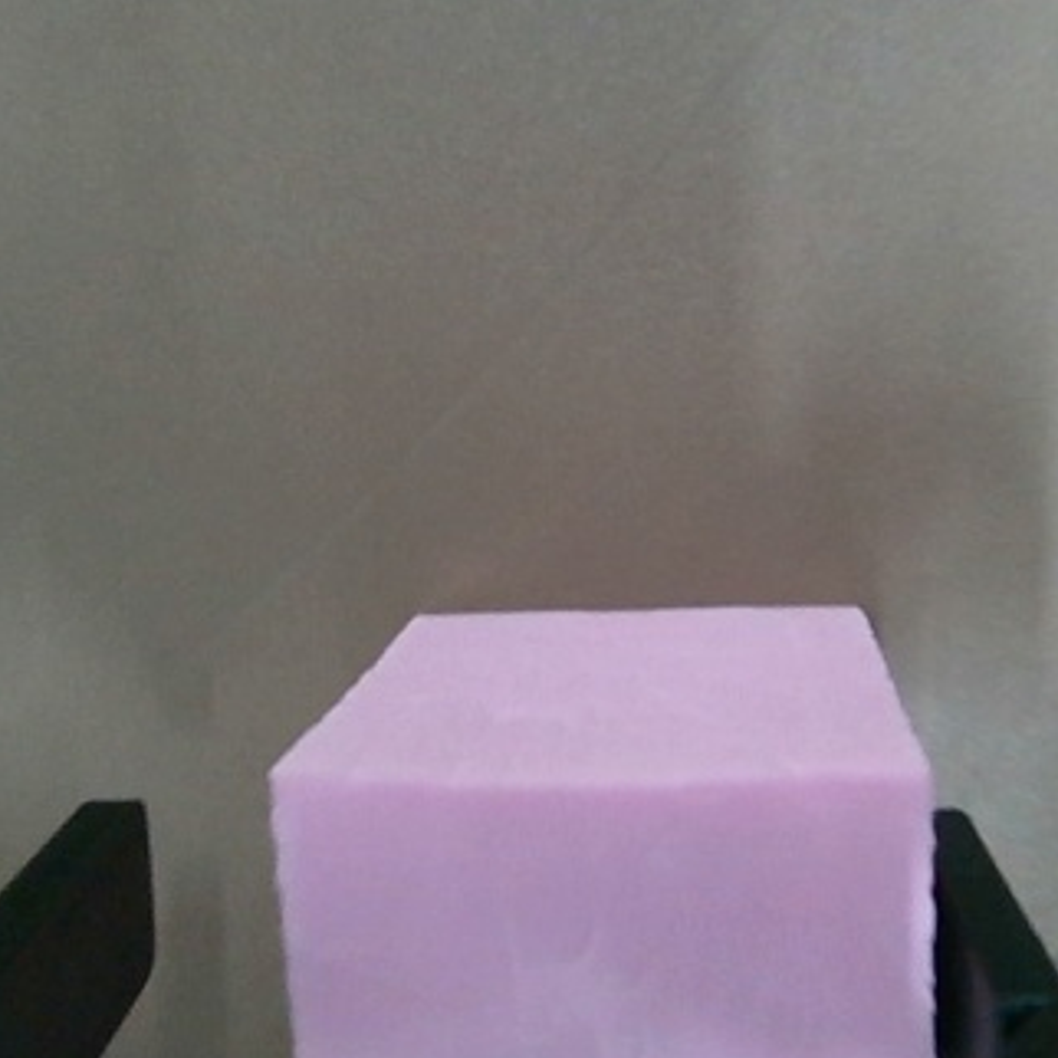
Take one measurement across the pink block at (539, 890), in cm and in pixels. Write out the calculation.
Physical span ≈ 6.1 cm
Edges: (280, 890), (928, 890)
Span in the image = 928 - 280 = 648 px
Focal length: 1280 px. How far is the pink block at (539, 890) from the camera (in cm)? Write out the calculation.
Distance = focal length · physical span / span in the image = 1280 · 6.1 / 648 = 12.0 cm
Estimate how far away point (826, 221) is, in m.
0.171
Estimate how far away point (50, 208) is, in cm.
17.9
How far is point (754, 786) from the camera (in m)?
0.117
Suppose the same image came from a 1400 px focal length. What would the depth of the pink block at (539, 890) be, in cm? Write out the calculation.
Distance = focal length · physical span / span in the image = 1400 · 6.1 / 648 = 13.2 cm
